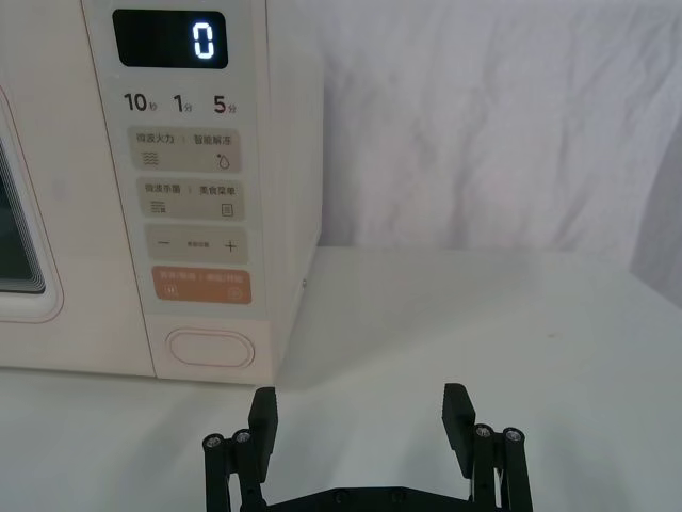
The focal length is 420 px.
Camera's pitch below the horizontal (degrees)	25
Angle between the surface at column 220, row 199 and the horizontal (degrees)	89
